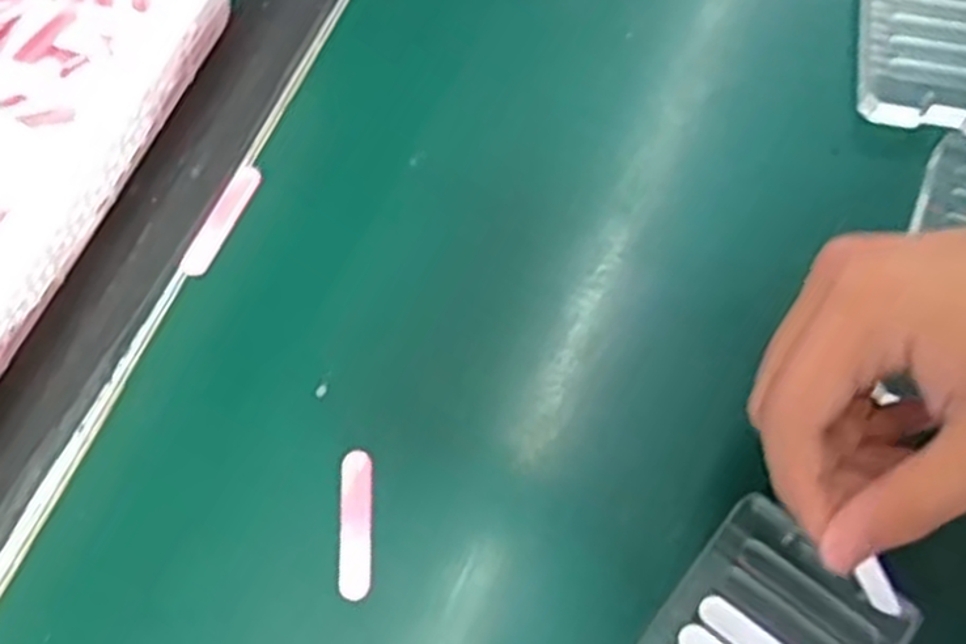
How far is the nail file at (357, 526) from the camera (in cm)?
35.5
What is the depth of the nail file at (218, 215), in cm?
40.3
